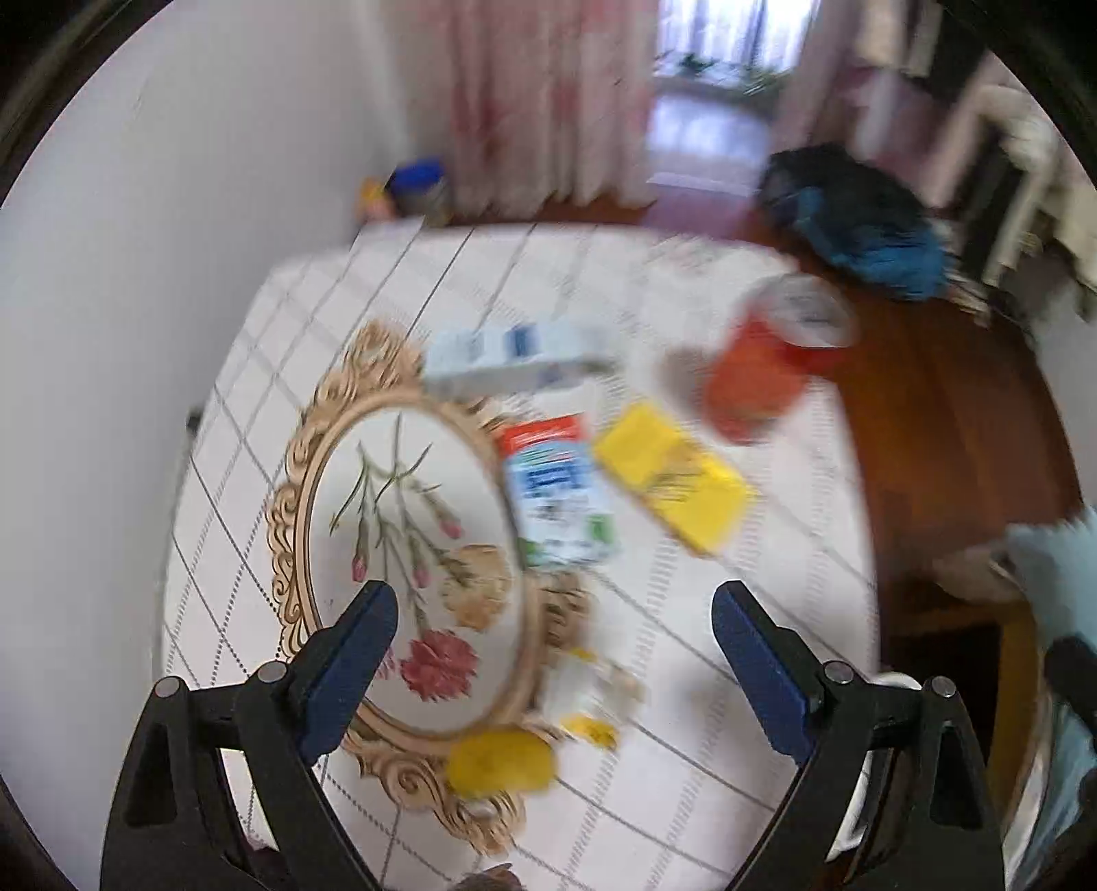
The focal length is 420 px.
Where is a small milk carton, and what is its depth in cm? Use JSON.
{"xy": [559, 495], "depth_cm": 23.3}
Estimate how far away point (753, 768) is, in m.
0.19
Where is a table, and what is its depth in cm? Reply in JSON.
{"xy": [721, 727], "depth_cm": 20.7}
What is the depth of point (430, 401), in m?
0.29
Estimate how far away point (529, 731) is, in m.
0.21
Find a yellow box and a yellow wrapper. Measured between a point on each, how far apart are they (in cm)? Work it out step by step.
Yellow box: at (668, 476), depth ~ 25.8 cm
Yellow wrapper: at (498, 761), depth ~ 18.4 cm
Difference in the image plane ~ 18.2 cm
Depth difference = 25.8 - 18.4 = 7.4 cm
Total distance = sqrt(difference in the image plane**2 + depth difference**2) = sqrt(18.2**2 + 7.4**2) = 19.6 cm
